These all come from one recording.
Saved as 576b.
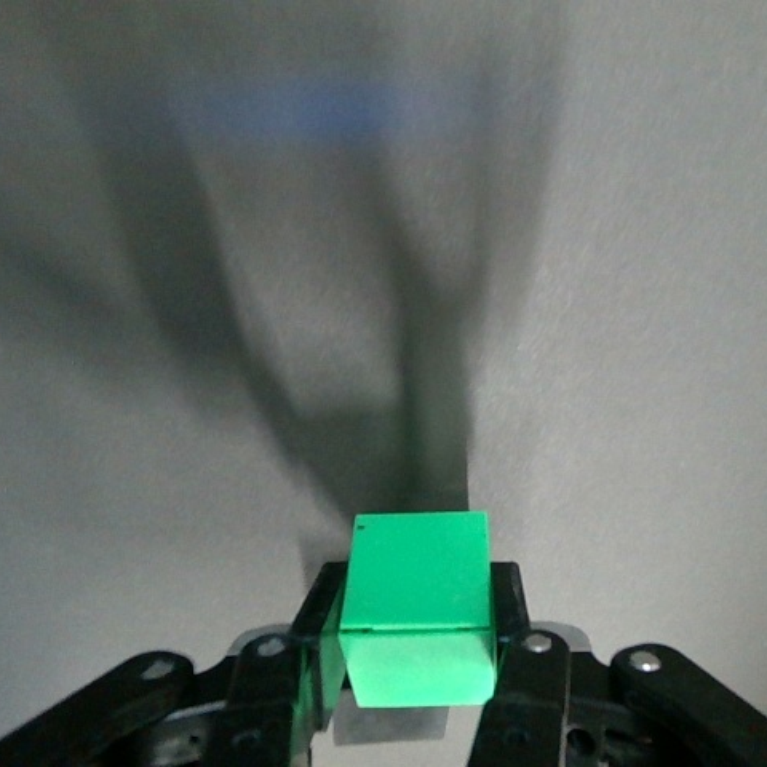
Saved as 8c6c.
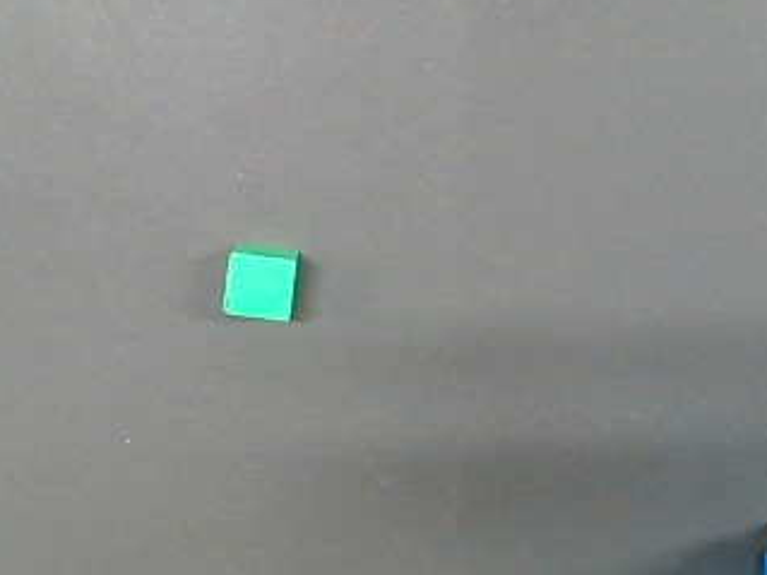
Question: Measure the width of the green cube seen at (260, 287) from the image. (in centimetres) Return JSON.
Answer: {"estimate_cm": 4.2}

